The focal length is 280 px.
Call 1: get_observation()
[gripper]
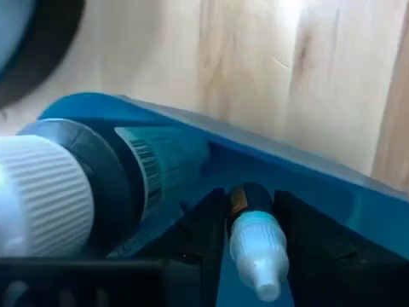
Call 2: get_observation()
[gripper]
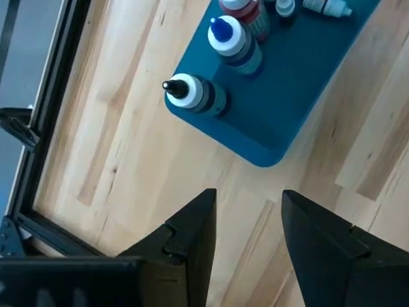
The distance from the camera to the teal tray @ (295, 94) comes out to 28.3 cm.
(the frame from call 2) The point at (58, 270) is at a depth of 3.5 cm.
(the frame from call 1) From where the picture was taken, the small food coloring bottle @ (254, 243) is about 7.2 cm away.
